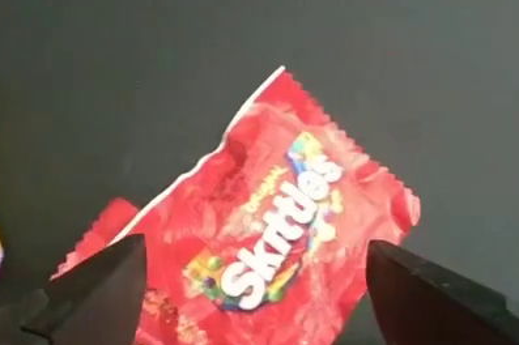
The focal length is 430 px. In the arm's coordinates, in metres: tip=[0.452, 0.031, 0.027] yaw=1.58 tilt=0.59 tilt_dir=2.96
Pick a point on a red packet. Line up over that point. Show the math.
Red packet: pixel (258, 258)
Going straight down, the gripper lands at: (251, 256)
Gap right in the image ~ 0.002 m
Gap up in the image ~ 0.000 m
Image right, in the arm's axes = (cos(yaw), sin(yaw)) = (cos(1.58), sin(1.58)) = (-0.009, 1.000)
Image up, in the arm's axes = (-sin(yaw), cos(yaw)) = (-1.000, -0.009)
Move = gap right * image right + gap up * image up = 0.002 * (-0.009, 1.000) + 0.000 * (-1.000, -0.009) = (0.000, 0.002) m
New position = tip + move = (0.452, 0.031) + (0.000, 0.002) = (0.452, 0.033) m
Distance to move = sqrt(0.000**2 + 0.002**2) = 0.002 m
Already lined up (within 0.02 m)? 0.002 < 0.02, so yes
